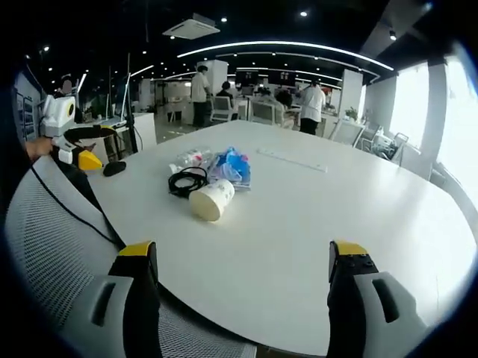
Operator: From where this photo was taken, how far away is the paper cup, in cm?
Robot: About 28.9 centimetres.
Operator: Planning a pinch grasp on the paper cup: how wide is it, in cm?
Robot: About 6.8 centimetres.
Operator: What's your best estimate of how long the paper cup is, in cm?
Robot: About 9.6 centimetres.
